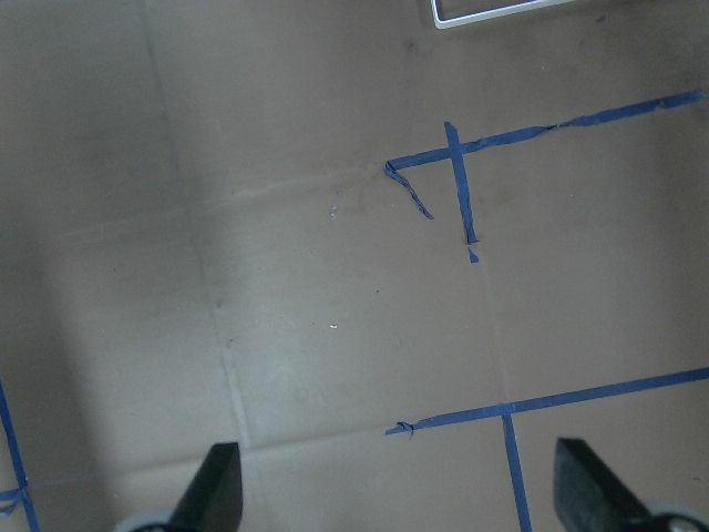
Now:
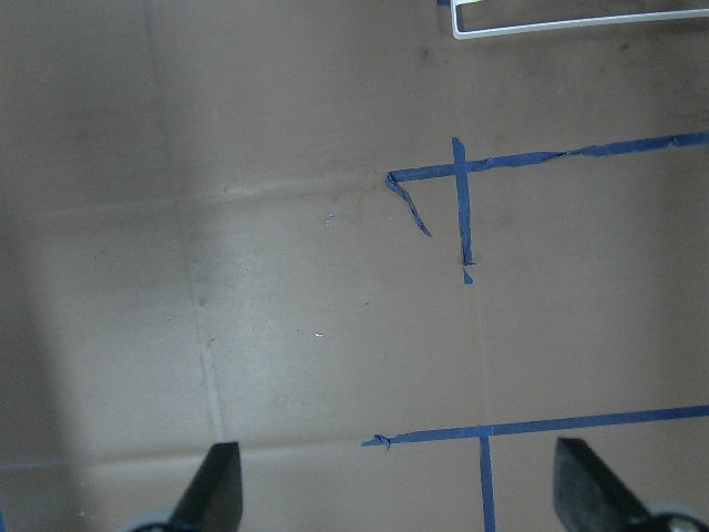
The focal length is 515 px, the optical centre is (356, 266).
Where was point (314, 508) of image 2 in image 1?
[343, 502]
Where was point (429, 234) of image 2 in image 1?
[431, 217]
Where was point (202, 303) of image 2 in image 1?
[218, 305]
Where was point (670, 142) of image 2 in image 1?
[657, 105]
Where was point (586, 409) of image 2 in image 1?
[606, 377]
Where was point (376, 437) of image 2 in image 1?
[398, 424]
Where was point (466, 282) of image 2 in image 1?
[473, 261]
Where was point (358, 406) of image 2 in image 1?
[378, 394]
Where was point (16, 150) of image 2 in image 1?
[34, 175]
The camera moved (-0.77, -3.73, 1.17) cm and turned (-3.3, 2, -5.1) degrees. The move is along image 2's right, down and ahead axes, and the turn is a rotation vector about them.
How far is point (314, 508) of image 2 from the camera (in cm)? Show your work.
Match in image 1: (343, 502)
Lens distortion: small
Without the rotation = (343, 502) rotated by (3.3, -2, 5.1) degrees = (306, 465)
Parallax in y = 465 − 508 = -43 px
Pixels from centre = 465 − 266 = 199 px
Depth = (focal length × move down − pixels from centre × move ahead) / parallax = (515 × (-3.73) − 199 × 1.17) / (-43) = (-1920.95 − 232.83) / (-43) = -2153.78 / (-43) = 50.1 cm
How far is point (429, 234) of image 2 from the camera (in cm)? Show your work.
Match in image 1: (431, 217)
Lens distortion: small
Without the rotation = (431, 217) rotated by (3.3, -2, 5.1) degrees = (419, 193)
Parallax in y = 193 − 234 = -41 px
Pixels from centre = 193 − 266 = -73 px
Depth = (focal length × move down − pixels from centre × move ahead) / parallax = (515 × (-3.73) − (-73) × 1.17) / (-41) = (-1920.95 − (-85.41)) / (-41) = -1835.54 / (-41) = 44.8 cm
